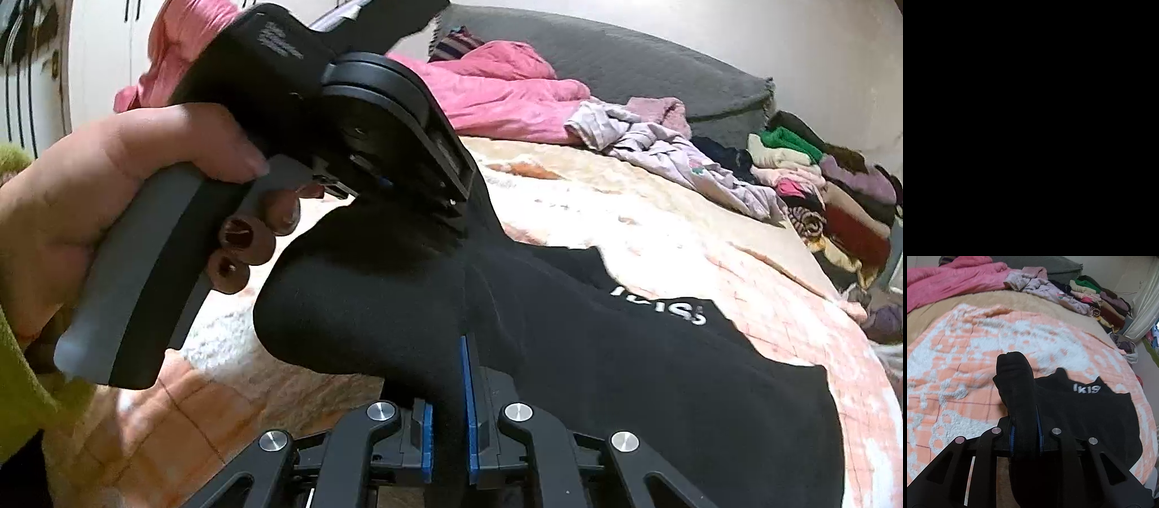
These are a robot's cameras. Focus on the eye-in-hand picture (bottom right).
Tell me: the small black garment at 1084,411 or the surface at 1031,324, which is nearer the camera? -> small black garment at 1084,411
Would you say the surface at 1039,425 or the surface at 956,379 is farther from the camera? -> surface at 956,379
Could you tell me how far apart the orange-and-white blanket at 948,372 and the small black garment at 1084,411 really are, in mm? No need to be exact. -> 255
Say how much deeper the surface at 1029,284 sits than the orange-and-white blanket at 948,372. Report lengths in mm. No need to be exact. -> 461
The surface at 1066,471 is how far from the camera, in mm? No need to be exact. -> 45
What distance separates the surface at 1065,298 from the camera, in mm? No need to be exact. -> 691
